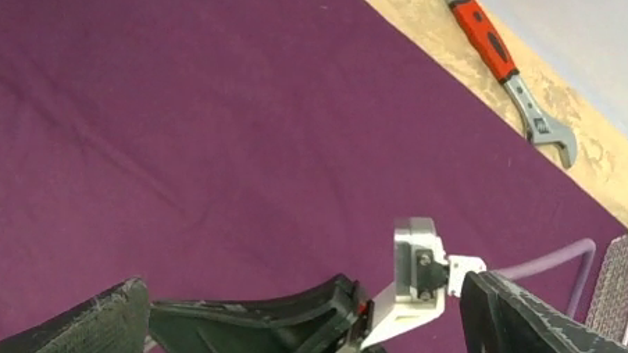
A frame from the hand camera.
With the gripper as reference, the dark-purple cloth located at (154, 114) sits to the left.
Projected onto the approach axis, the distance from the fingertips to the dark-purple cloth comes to 288 mm.
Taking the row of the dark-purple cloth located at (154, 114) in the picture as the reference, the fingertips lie below it.
